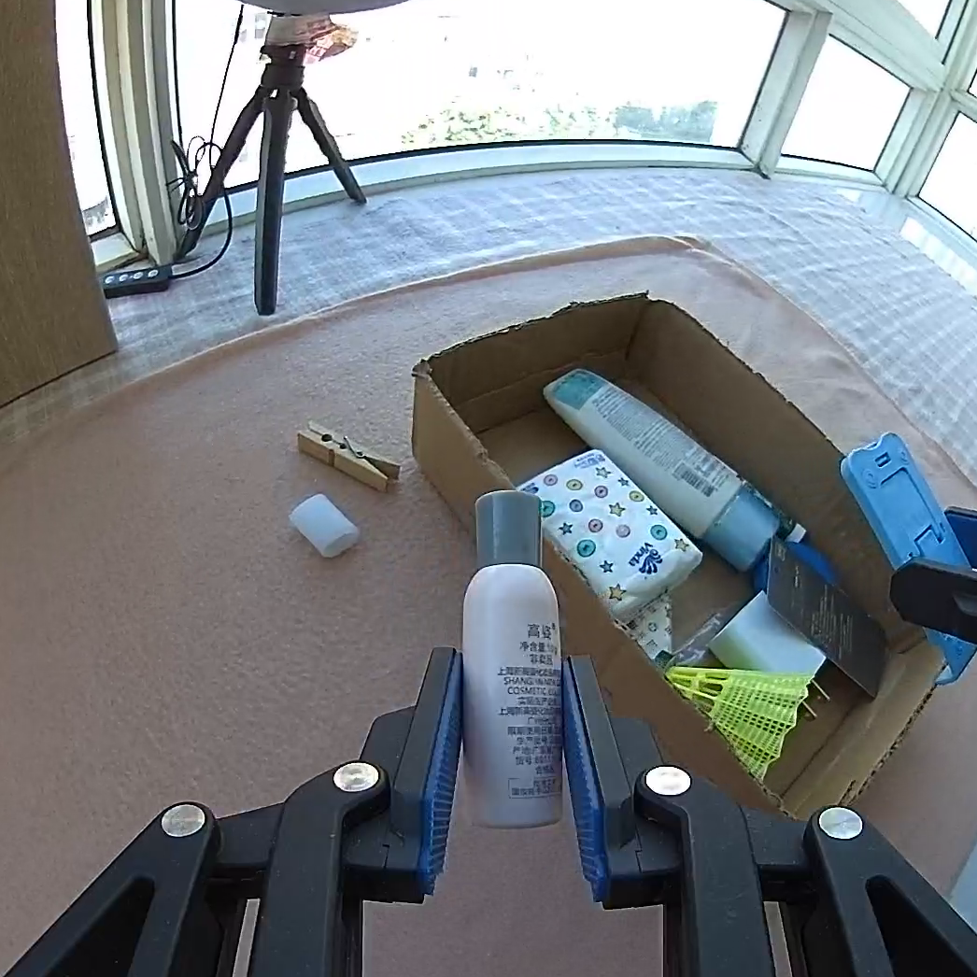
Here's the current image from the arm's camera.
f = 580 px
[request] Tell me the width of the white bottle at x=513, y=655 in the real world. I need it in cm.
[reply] 1.9 cm.
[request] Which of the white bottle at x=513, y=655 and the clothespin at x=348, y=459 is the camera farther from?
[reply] The clothespin.
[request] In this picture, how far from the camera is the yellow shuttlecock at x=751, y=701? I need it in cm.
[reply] 19.0 cm.
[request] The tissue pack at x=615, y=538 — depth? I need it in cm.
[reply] 24.1 cm.
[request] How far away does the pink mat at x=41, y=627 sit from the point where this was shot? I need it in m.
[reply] 0.208 m.
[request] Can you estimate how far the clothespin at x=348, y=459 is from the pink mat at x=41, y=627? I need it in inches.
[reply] 7.3 in.
